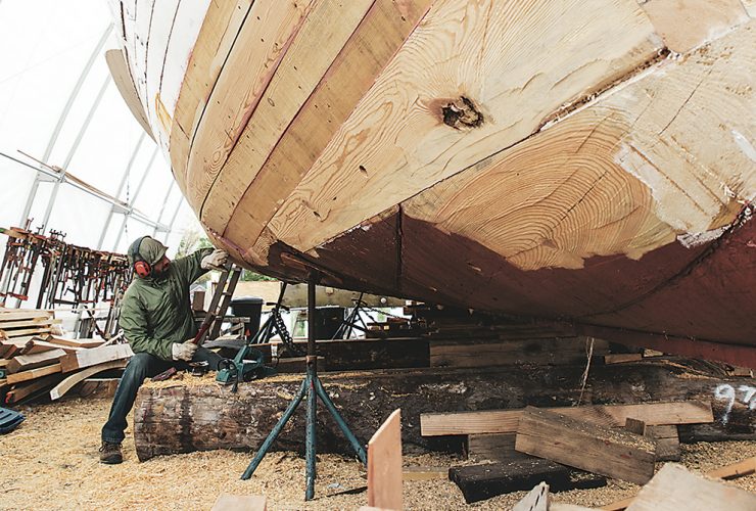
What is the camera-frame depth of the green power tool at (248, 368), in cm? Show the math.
Edge pixels: (215, 381), (262, 351)
Actual size parallel to the image plane ≈ 30.0 cm
Size in pixels = √((262 − 215)² + (381 − 351)²) = 56 px
Focal length ≈ 510 px
Distance = focal length × actual size / size in pixels = 510 × 30.0 / 56 = 273.2 cm
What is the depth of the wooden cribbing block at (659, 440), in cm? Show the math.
Edge pixels: (625, 429), (679, 438)
Actual size parallel to the image plane ≈ 24.9 cm
Size in pixels = √((679 − 625)² + (438 − 429)²) = 55 px
Distance = focal length × actual size / size in pixels = 510 × 24.9 / 55 = 230.9 cm
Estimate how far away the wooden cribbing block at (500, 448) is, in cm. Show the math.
Edge pixels: (468, 457), (526, 455)
Actual size parallel to the image plane ≈ 25.7 cm
Size in pixels = √((526 − 468)² + (457 − 455)²) = 58 px
Distance = focal length × actual size / size in pixels = 510 × 25.7 / 58 = 226.0 cm
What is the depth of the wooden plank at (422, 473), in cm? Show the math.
Edge pixels: (402, 474), (448, 473)
Actual size parallel to the image plane ≈ 19.9 cm
Size in pixels = √((448 − 402)² + (474 − 473)²) = 46 px
Distance = focal length × actual size / size in pixels = 510 × 19.9 / 46 = 220.6 cm
